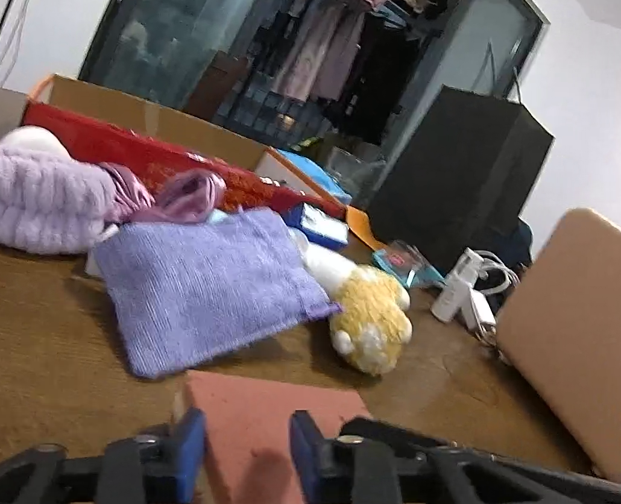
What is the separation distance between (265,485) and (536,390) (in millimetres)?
464

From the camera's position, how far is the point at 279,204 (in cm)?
42.6

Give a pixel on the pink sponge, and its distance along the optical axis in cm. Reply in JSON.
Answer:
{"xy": [269, 432], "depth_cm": 15.8}

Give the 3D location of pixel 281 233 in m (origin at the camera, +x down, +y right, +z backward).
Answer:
(-0.012, -0.019, -0.303)

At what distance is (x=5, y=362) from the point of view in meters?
0.16

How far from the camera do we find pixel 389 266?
61.8 cm

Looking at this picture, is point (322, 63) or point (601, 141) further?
point (322, 63)

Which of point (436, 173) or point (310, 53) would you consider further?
point (310, 53)

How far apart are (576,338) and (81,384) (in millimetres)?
500

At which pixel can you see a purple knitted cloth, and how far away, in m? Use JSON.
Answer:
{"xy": [204, 287], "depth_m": 0.233}

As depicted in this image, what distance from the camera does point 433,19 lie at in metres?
3.04

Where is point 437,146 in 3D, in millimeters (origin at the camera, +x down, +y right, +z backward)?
(-189, 226, -762)

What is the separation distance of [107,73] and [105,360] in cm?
201.8

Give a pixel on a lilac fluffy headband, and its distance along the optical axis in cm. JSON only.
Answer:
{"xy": [34, 197], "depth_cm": 22.5}

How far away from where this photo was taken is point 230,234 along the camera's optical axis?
27.9 centimetres

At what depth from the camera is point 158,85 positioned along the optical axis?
1.99 metres

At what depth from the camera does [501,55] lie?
8.368 feet

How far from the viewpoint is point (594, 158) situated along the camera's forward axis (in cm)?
250.2

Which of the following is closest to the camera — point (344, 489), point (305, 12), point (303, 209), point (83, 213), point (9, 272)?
point (344, 489)

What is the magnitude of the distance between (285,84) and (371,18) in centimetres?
90.4
